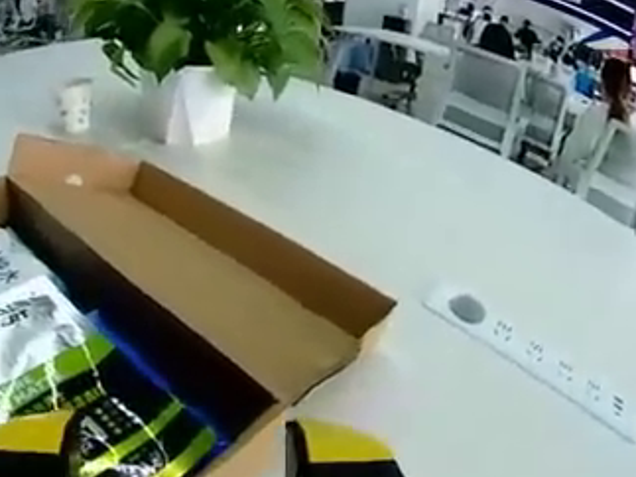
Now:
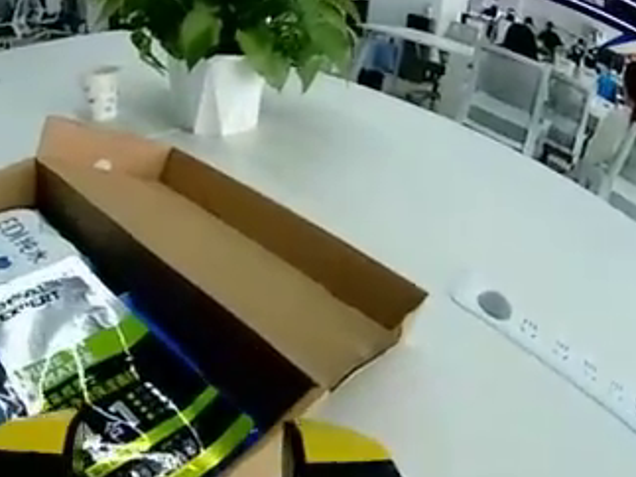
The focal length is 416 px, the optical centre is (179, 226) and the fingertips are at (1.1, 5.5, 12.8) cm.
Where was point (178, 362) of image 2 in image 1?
[143, 378]
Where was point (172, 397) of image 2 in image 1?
[138, 411]
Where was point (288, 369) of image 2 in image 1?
[250, 385]
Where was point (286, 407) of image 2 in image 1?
[250, 420]
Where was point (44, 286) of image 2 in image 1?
[13, 306]
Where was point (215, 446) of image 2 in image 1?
[180, 459]
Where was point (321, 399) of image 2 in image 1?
[282, 414]
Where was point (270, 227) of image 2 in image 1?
[240, 239]
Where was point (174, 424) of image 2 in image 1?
[140, 438]
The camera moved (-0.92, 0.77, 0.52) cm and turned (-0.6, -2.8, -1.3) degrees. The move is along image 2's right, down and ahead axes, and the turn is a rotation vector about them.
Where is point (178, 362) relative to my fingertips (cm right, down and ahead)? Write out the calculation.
Match in image 1: (143, 378)
Lens distortion: too large to triangulate
Depth by eye ≈ 20.1 cm
Right of the camera ≈ -0.1 cm
Down from the camera ≈ 6.8 cm
From the fingertips = (right, down, depth) - fingertips = (-0.1, 6.8, 20.1) - (1.1, 5.5, 12.8) = (-1.2, 1.3, 7.3) cm
Between the fingers? no
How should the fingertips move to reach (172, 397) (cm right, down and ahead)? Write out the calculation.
Match in image 1: (138, 411)
Lens distortion: too large to triangulate
Depth by eye ≈ 18.3 cm
Right of the camera ≈ -0.4 cm
Down from the camera ≈ 8.0 cm
From the fingertips = (right, down, depth) - fingertips = (-0.4, 8.0, 18.3) - (1.1, 5.5, 12.8) = (-1.5, 2.5, 5.5) cm
Between the fingers? no
